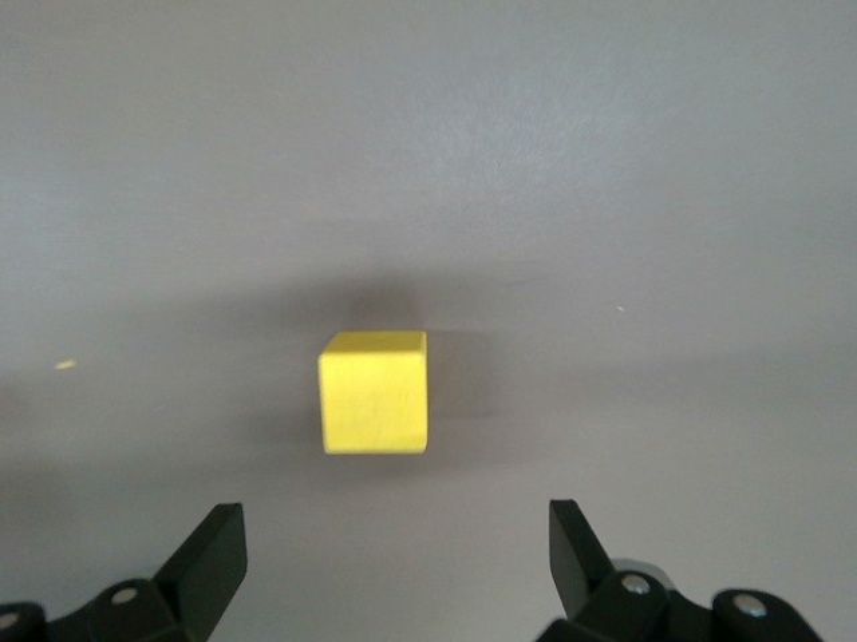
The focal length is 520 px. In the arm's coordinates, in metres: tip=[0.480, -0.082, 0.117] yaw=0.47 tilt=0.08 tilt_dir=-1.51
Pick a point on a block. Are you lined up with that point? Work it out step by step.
Block: pixel (376, 392)
Where the gripper would land: (413, 410)
Gap right in the picture ≈ -0.018 m
Gap up in the picture ≈ 0.009 m
Picture right, in the arm's axes = (cos(yaw), sin(yaw)) = (cos(0.47), sin(0.47)) = (0.892, 0.453)
Picture up, in the arm's axes = (-sin(yaw), cos(yaw)) = (-0.453, 0.892)
Move = gap right × picture right + gap up × picture up = -0.018 × (0.892, 0.453) + 0.009 × (-0.453, 0.892) = (-0.020, 0.000) m
New position = tip + move = (0.480, -0.082) + (-0.020, 0.000) = (0.460, -0.082) m
Distance to move = √((-0.020)² + 0.000²) = 0.02000 m
Lined up (within 0.02 m)? 0.02000 ≥ 0.02, so no
